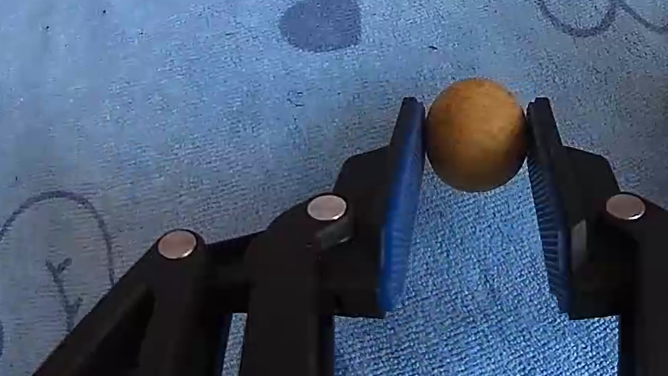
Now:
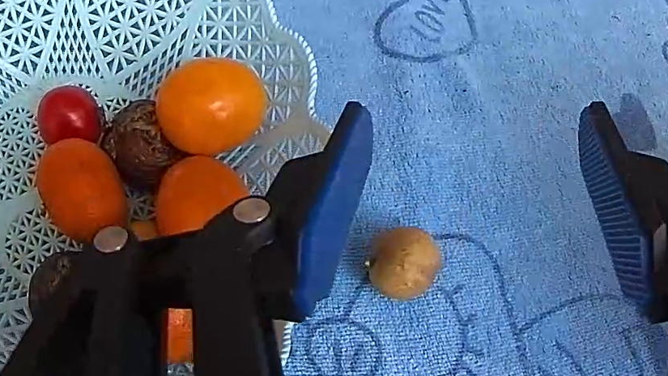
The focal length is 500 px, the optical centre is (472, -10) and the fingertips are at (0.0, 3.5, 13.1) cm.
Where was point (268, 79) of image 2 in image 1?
out of view
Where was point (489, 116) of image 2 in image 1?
[125, 37]
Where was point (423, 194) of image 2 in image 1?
[41, 147]
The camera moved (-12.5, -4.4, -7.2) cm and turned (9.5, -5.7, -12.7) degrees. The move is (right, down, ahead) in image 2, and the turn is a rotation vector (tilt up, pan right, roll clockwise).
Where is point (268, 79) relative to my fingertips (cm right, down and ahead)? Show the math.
In image 1: out of view, so can't triangulate
Depth: about 18.2 cm
Right of the camera: about -8.0 cm
Down from the camera: about 3.5 cm
Offset = (right, down, depth) - fingertips = (-8.0, 3.5, 18.2) - (0.0, 3.5, 13.1) = (-8.0, 0.0, 5.1) cm
Would closing now pinch that exact spot? no
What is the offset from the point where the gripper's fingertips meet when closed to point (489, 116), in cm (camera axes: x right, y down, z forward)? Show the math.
In image 1: (125, 37)
Lens distortion: too large to triangulate
Depth: about 23.4 cm
Right of the camera = (x - centre x) * depth / focal length = (489 - 472) * 23.4 / 500 = 0.8 cm
Down from the camera = (y - centre y) * depth / focal length = (116 - (-10)) * 23.4 / 500 = 5.9 cm
Offset = (right, down, depth) - fingertips = (0.8, 5.9, 23.4) - (0.0, 3.5, 13.1) = (0.8, 2.4, 10.3) cm
Would closing now pinch that exact spot? no
